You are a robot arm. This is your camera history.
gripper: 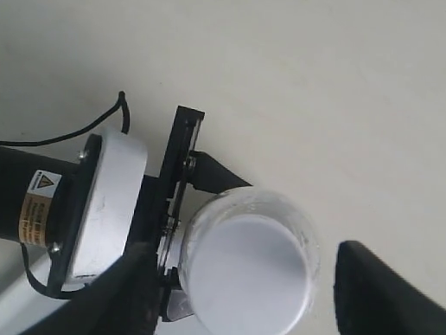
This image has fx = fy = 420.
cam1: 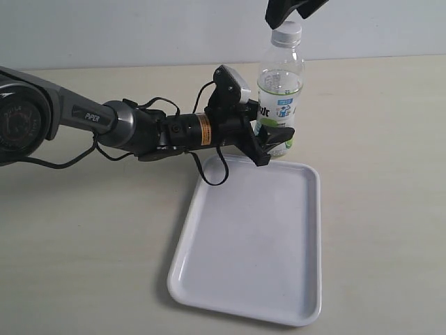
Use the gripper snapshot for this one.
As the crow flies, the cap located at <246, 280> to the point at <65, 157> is 297 mm.
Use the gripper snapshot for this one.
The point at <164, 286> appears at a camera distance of 272 mm.
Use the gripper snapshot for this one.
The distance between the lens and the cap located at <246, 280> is 125 mm.
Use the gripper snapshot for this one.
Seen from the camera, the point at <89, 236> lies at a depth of 197 mm.
